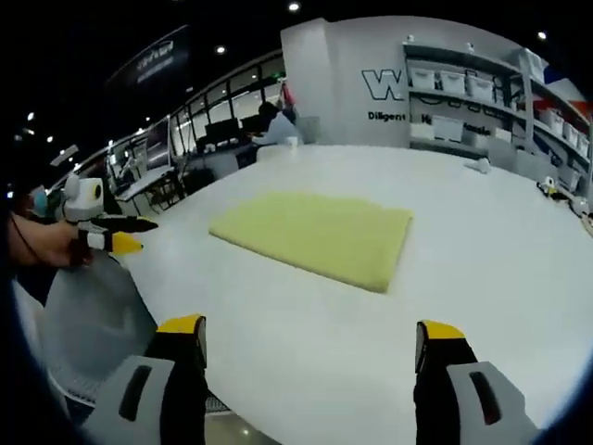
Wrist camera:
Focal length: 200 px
Estimate depth: the surface at [404, 101]. Answer in centimetres. No need to be exact. Reply in plain English.
Answer:
From where the picture was taken, the surface at [404, 101] is about 190 centimeters away.
When you look at this picture and think about how far things are from the camera, which would you say is nearer, the surface at [257, 236] or the surface at [339, 260]? Reply in plain English.
Answer:
When the surface at [257, 236] and the surface at [339, 260] are compared by distance to the camera, the closer is the surface at [339, 260].
If you measured from the camera, would the surface at [324, 132] or the surface at [204, 100] be closer? Reply in plain English.
Answer:
Of the surface at [324, 132] and the surface at [204, 100], the camera is closer to the surface at [324, 132].
